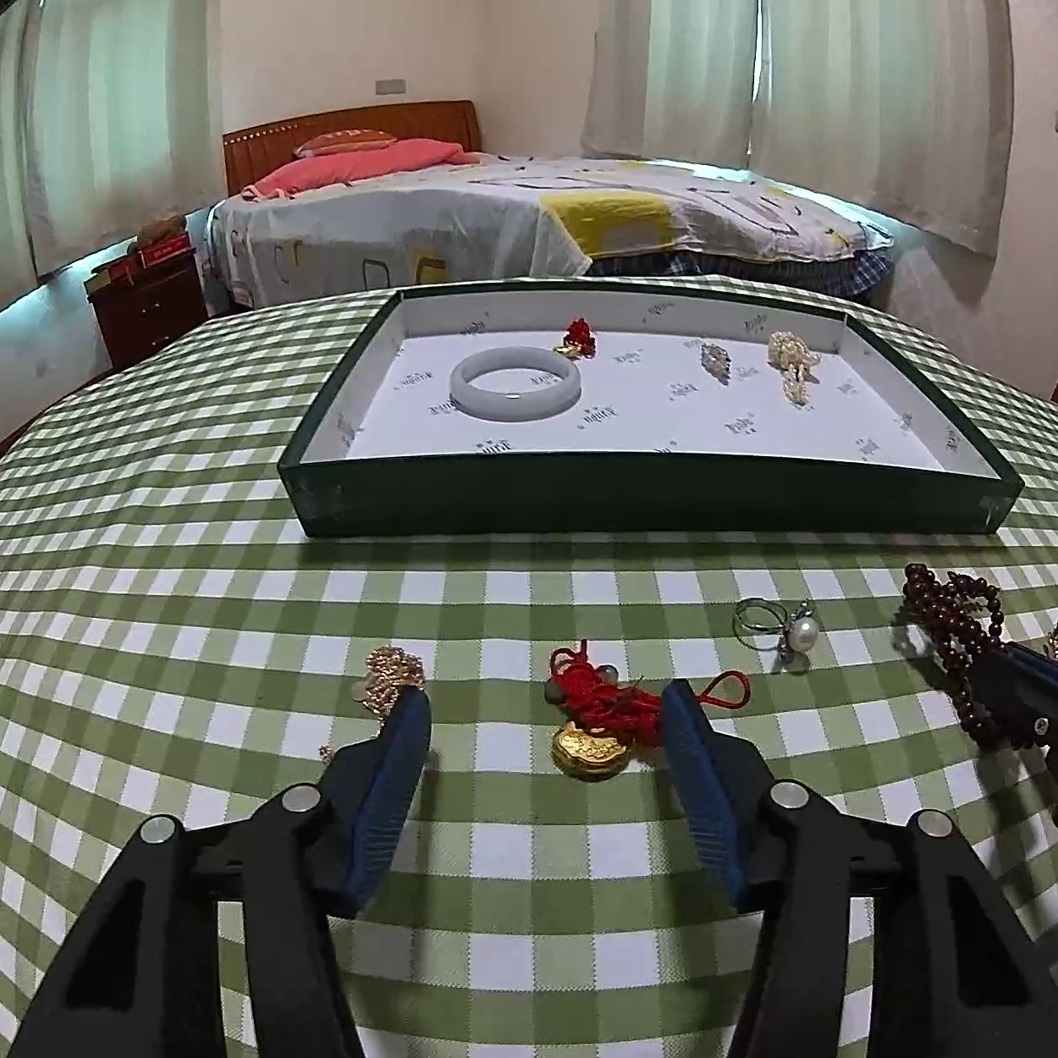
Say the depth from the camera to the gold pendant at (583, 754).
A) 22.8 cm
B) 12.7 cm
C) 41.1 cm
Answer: B)
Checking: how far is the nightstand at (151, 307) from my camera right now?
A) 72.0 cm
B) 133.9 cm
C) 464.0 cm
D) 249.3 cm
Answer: B)
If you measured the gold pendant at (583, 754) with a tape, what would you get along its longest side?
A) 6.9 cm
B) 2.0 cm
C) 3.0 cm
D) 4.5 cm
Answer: B)
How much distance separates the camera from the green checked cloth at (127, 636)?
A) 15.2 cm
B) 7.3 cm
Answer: A)
